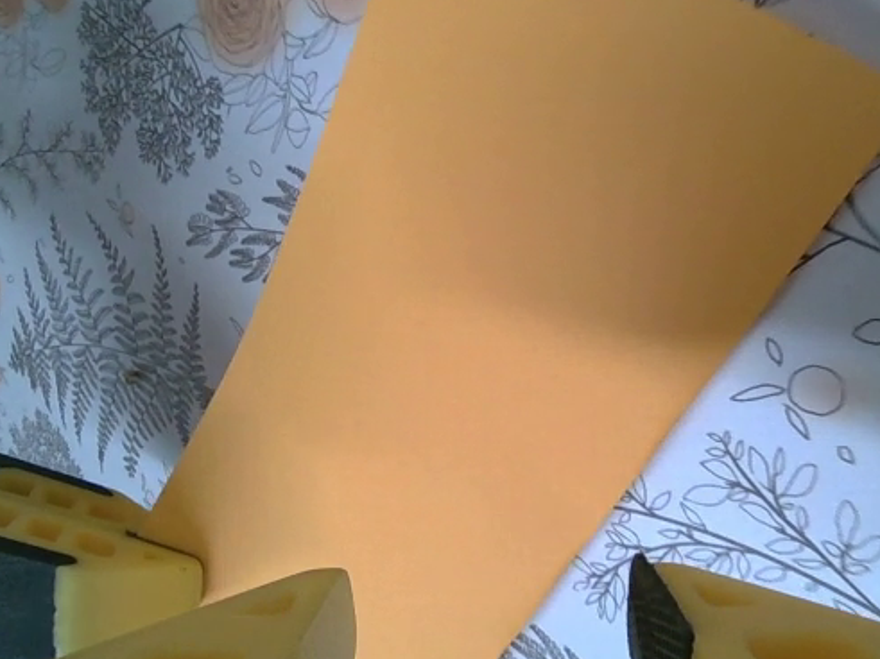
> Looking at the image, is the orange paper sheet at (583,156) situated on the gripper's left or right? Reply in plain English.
To reach the orange paper sheet at (583,156), the hand has to go right.
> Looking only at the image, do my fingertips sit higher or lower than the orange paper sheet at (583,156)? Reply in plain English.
In the image, the fingertips appear lower than the orange paper sheet at (583,156).
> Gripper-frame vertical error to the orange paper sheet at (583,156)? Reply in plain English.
The gripper's vertical error to the orange paper sheet at (583,156), expressed in its own frame, is 0.05 m up.
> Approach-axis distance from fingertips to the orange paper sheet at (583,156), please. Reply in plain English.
Measured along the approach axis, the fingertips are short of the orange paper sheet at (583,156) by 0.06 m.
